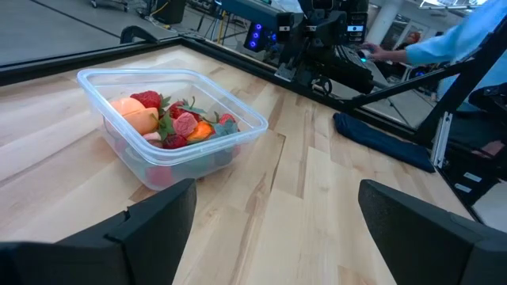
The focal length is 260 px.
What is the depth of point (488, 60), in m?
0.57
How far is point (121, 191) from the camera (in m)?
0.26
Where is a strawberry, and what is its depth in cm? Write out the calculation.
Location: (174, 142)
Edges: (163, 141), (185, 141)
Span in pixels = 185 - 163 = 22 px
Actual span ≈ 2.5 cm
Depth = focal length · actual span / span in pixels = 260 · 2.5 / 22 = 29.5 cm
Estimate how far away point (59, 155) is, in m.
0.27
